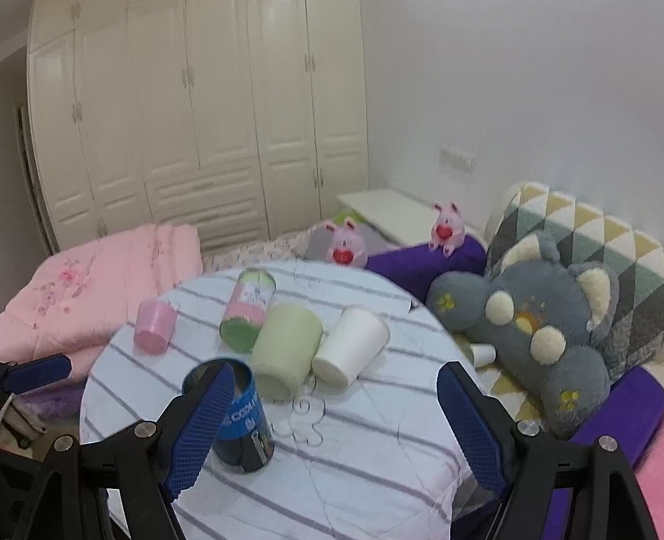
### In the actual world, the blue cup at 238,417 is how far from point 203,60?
2.06 m

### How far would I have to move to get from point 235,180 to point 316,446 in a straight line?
1.95 m

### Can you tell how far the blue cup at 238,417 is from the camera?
0.23 m

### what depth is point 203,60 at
1.53 m

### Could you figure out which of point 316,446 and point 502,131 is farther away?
point 502,131

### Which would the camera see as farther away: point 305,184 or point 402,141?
point 305,184

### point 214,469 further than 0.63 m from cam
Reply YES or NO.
NO

